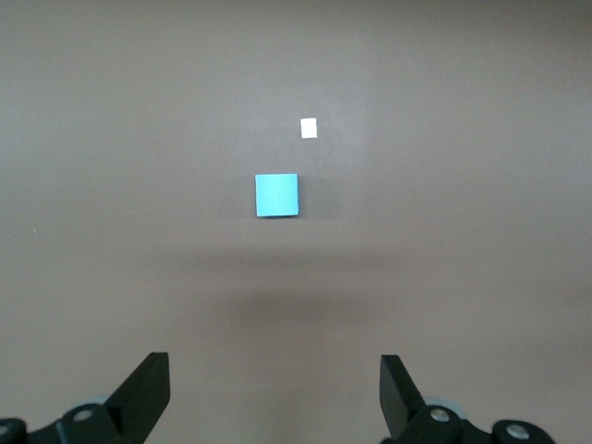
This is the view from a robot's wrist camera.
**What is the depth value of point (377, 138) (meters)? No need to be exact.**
Estimated at 0.57 m.

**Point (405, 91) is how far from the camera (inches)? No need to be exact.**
The depth is 22 in.

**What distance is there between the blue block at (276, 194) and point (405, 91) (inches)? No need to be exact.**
It comes to 10 in.

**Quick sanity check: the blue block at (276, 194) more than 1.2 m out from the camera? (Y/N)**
N.

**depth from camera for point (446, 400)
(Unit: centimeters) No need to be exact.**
62 cm, roughly.

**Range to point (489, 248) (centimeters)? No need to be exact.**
It's about 59 cm away.

